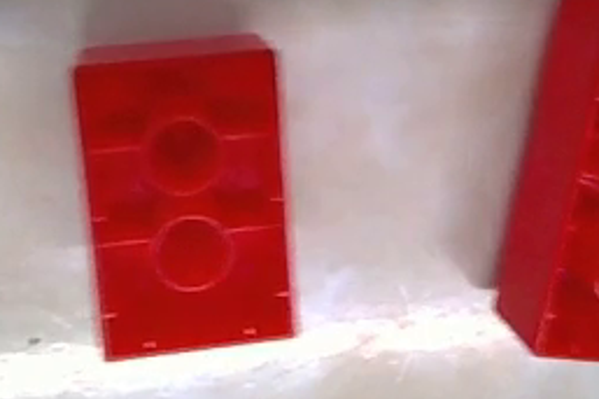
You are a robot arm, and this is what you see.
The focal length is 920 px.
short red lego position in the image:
column 182, row 194
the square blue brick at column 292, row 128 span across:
Square blue brick not visible.
